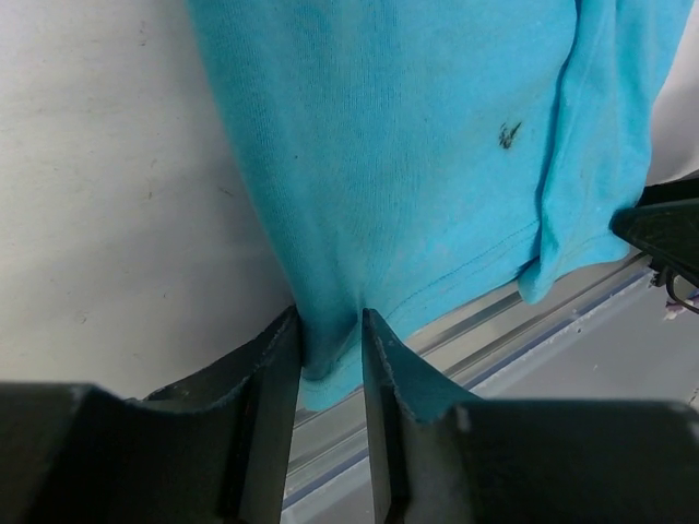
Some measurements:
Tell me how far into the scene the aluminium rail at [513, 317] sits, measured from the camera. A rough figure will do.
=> 9 in from the camera.
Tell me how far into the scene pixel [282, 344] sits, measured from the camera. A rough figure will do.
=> 4 in from the camera.
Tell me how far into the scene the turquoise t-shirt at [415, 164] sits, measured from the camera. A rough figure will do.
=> 6 in from the camera.
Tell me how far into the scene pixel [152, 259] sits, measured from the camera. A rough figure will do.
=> 4 in from the camera.
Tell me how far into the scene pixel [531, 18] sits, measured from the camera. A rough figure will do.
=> 6 in from the camera.
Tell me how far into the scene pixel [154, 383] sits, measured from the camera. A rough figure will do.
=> 5 in from the camera.
